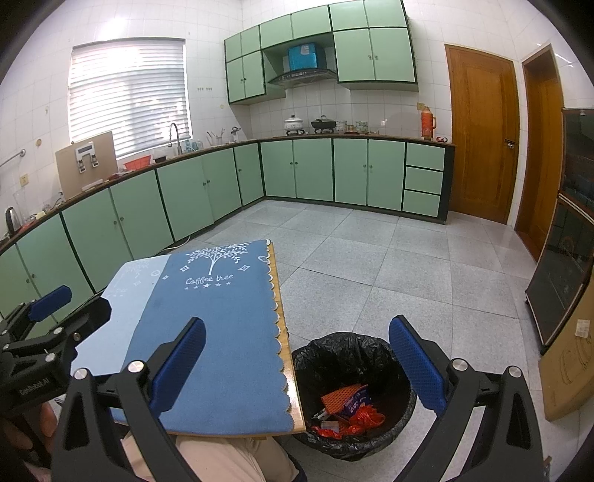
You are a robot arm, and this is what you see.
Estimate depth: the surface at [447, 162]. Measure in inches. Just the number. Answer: 63
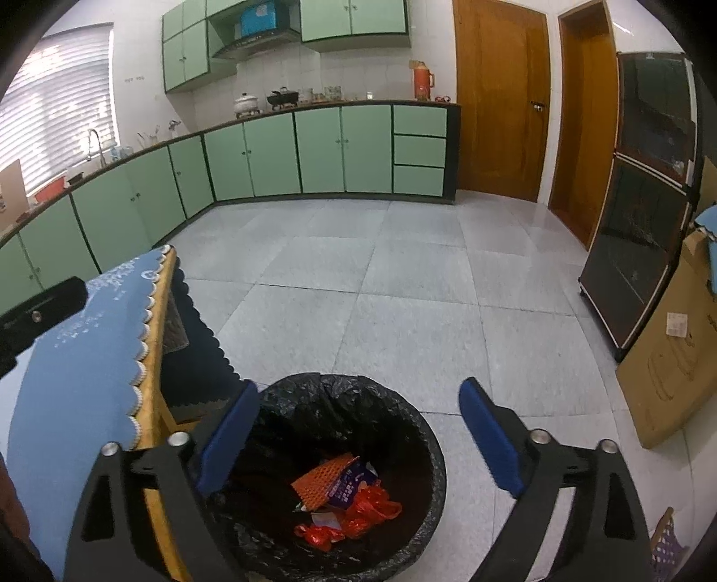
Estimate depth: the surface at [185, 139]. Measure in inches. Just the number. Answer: 65
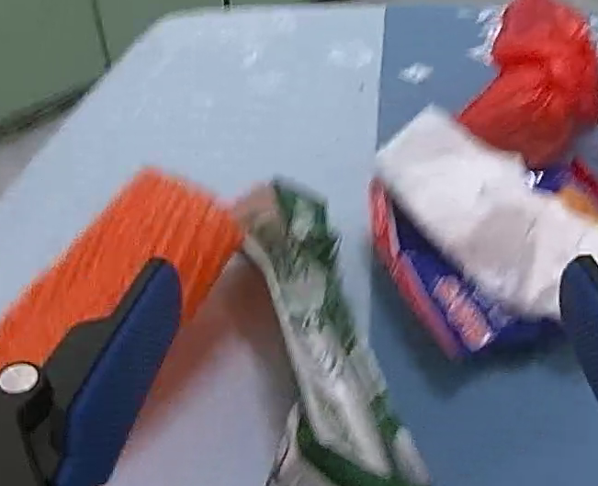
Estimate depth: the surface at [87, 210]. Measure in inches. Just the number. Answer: 12
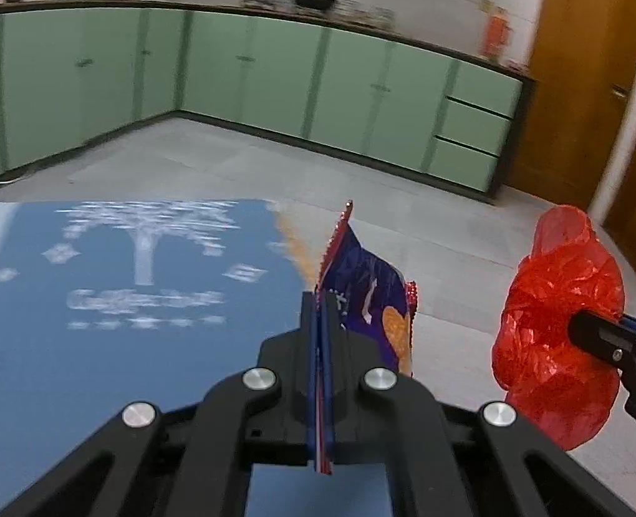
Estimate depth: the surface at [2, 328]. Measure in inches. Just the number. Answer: 9
